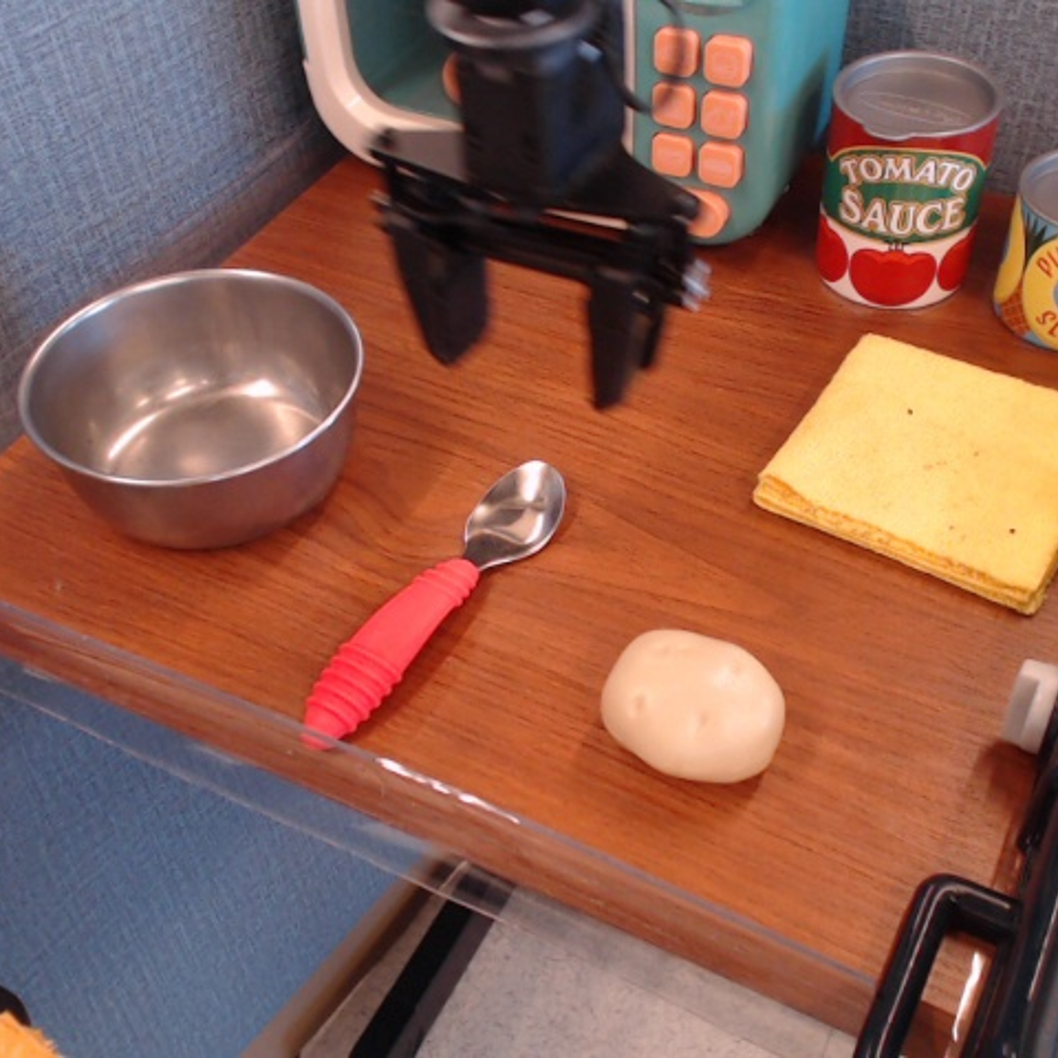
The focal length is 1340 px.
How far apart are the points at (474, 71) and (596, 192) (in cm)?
4.2
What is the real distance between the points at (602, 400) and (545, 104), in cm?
8.7
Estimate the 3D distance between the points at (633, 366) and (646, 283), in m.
0.027
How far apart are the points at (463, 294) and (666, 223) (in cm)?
8.3
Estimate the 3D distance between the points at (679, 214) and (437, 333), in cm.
9.3
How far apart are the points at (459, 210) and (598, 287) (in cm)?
5.3
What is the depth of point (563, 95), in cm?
33.2
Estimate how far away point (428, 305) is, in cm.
38.9
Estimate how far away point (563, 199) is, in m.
0.345
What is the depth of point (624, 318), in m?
0.355
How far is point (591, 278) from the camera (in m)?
0.352
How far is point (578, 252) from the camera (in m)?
0.361
